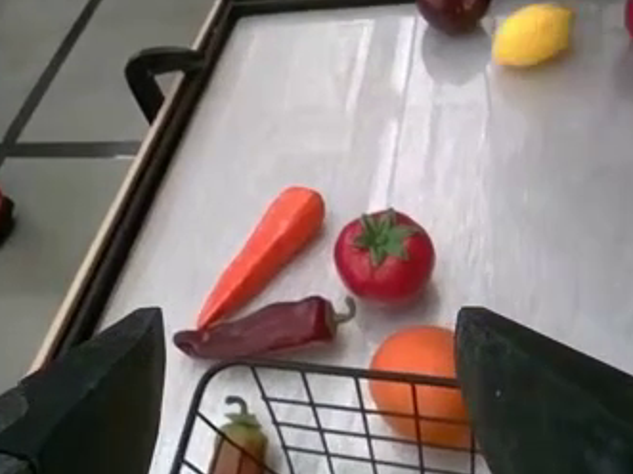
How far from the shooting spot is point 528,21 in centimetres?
56.6

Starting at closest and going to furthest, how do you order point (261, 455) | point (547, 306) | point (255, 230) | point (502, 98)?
point (261, 455)
point (547, 306)
point (255, 230)
point (502, 98)

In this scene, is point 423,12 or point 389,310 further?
point 423,12

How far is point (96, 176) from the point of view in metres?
1.877

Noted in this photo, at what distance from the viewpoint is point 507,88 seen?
58.0cm

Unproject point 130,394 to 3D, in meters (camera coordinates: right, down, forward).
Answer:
(-0.025, 0.022, 0.083)

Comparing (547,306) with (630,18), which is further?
(630,18)

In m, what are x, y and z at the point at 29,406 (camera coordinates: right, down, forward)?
(-0.032, 0.019, 0.067)

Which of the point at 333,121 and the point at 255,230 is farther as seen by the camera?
the point at 333,121

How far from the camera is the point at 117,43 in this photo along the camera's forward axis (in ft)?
7.483

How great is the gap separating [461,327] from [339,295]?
1.259 feet

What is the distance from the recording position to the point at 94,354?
0.270 ft

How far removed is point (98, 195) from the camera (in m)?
1.828

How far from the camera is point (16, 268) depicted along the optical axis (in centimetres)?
172.6

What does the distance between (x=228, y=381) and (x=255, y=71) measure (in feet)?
1.174

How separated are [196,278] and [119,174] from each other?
4.719 feet

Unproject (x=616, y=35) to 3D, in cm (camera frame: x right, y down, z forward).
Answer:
(27.1, -18.4, 59.1)

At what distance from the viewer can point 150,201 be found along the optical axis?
59.4cm

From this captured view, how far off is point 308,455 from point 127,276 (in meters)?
0.236

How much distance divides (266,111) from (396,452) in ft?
1.191

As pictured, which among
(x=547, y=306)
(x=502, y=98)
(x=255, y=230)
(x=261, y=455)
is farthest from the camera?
(x=502, y=98)

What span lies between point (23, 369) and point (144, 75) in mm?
1127

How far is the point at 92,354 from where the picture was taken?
3.25 inches
